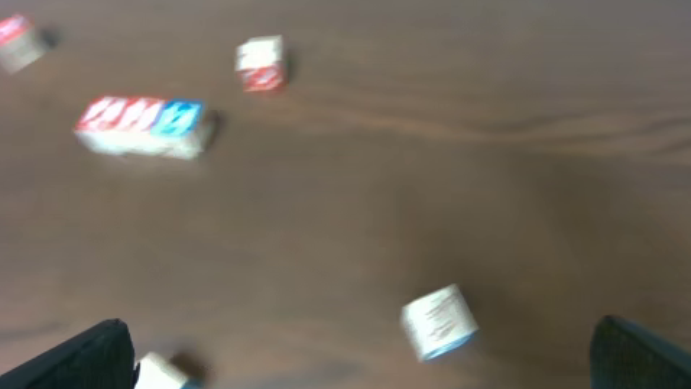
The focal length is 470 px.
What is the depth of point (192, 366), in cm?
29.7
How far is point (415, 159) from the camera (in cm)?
36.9
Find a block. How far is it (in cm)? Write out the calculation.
Pixel: (260, 62)
Endpoints: (260, 38), (260, 90)
Size in pixels = 90 - 38 = 52 px
True size ≈ 4.5 cm
Distance = focal length × true size / size in pixels = 470 × 4.5 / 52 = 40.7 cm
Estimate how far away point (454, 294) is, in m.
0.313
